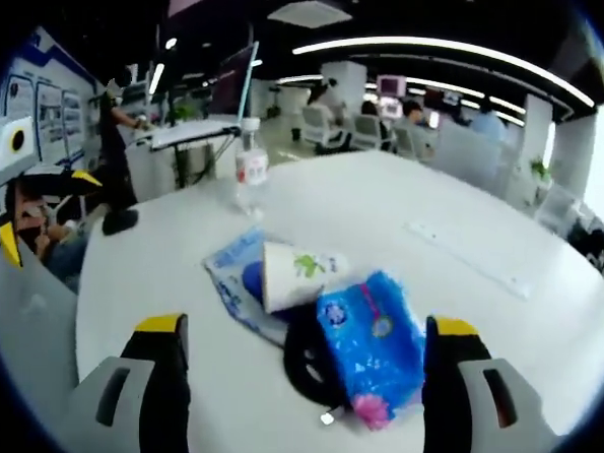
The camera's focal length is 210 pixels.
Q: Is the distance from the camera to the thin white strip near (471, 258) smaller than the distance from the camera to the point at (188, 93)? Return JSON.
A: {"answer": true}
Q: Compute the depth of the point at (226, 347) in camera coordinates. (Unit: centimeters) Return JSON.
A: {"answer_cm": 18.2}
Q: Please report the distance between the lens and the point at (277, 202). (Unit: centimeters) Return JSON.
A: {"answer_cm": 45.1}
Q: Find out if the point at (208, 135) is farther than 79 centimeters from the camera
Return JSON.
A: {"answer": false}
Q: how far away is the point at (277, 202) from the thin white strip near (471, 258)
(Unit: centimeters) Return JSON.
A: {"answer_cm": 40.8}
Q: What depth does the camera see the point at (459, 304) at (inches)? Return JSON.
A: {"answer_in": 8.9}
